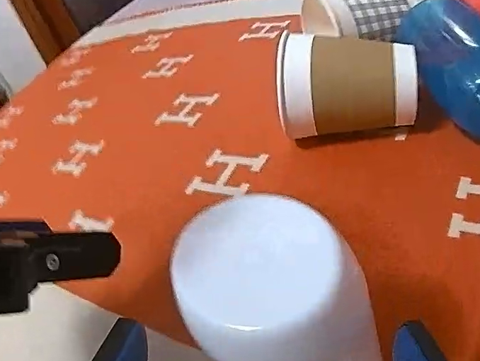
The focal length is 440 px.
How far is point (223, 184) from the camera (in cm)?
29.0
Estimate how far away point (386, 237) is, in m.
0.224
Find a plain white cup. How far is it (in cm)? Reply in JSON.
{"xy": [278, 314], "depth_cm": 10.6}
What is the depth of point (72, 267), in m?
0.142
